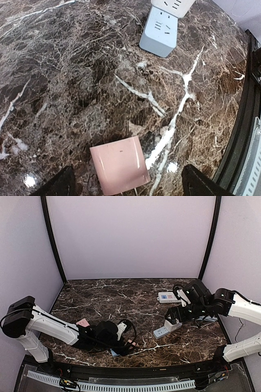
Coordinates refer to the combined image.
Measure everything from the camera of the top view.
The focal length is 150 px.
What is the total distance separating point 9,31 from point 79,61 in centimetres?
12.5

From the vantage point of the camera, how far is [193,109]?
6.93 inches

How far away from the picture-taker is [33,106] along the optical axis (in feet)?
0.407

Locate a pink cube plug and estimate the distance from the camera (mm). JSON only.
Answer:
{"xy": [120, 165], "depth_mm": 105}

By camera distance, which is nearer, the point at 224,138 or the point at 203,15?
the point at 224,138

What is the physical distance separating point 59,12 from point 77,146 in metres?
0.188

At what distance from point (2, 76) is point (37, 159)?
103mm

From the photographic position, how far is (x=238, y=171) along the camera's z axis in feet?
0.540

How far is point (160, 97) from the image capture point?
168 mm

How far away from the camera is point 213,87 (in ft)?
0.665

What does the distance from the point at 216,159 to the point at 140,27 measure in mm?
217

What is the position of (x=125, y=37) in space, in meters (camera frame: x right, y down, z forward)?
(-0.006, -0.082, 0.187)

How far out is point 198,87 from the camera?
0.632 feet

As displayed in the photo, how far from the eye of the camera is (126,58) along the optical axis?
0.174 m

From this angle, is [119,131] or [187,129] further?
[187,129]

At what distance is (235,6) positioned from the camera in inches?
15.04

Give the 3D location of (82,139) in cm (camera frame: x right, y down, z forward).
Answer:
(-4.5, 3.9, 12.8)

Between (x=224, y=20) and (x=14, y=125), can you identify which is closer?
(x=14, y=125)
